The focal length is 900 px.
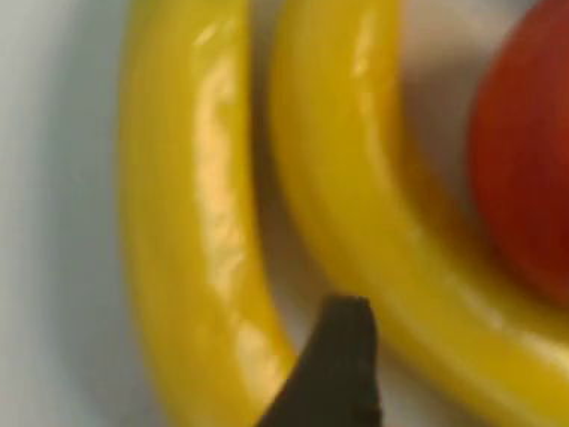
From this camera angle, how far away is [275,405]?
0.272 feet

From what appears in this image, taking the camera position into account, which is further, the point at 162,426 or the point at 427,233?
the point at 162,426

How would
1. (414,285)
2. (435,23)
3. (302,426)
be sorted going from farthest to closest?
(435,23) > (414,285) > (302,426)

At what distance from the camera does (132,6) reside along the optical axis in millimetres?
237

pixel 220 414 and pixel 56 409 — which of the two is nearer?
pixel 220 414

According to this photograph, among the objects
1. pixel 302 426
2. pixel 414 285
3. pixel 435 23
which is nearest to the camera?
pixel 302 426

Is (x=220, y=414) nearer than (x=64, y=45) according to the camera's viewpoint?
Yes

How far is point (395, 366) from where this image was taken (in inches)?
10.01

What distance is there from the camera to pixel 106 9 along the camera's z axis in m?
0.260

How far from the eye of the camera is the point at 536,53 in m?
0.189

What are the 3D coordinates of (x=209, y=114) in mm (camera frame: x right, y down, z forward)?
(-18, -24, 218)

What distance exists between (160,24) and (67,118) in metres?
0.053

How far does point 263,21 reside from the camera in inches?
10.11

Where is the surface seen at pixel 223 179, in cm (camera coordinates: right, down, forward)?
(-1.5, -0.8, 21.8)

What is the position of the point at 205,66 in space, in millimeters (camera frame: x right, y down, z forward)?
(-19, -36, 220)

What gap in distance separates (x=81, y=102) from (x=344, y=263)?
0.094m

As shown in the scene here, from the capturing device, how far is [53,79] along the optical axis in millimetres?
261

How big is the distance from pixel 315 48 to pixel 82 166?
80mm

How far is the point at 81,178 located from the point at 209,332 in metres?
0.071

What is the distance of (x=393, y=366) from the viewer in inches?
10.01

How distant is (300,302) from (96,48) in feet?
0.306

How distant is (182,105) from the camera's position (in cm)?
21.9

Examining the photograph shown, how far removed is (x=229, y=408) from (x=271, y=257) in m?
0.053
